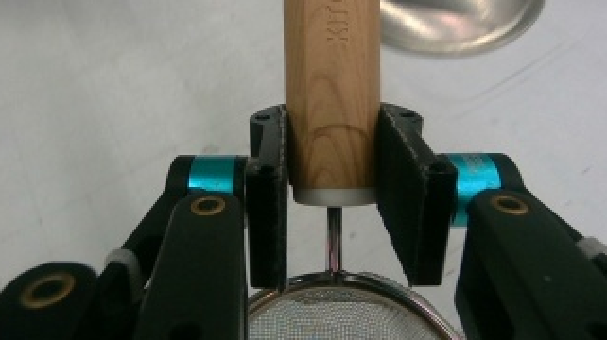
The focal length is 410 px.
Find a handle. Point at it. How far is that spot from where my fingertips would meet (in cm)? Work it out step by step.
Where the fingertips would meet: at (321, 148), depth ≈ 11.2 cm
Handle: at (331, 44), depth ≈ 8.9 cm
Forward = object depth - fingertip depth = 8.9 - 11.2 = -2.3 cm
Right of the fingertips ≈ 0.0 cm
Down from the fingertips ≈ -2.4 cm
Straight-line distance = √(forward² + right² + down²) = √((-2.3)² + 0.0² + (-2.4)²) = 3.3 cm
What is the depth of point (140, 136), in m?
0.221
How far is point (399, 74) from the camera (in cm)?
23.2
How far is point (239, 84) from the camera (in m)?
0.235
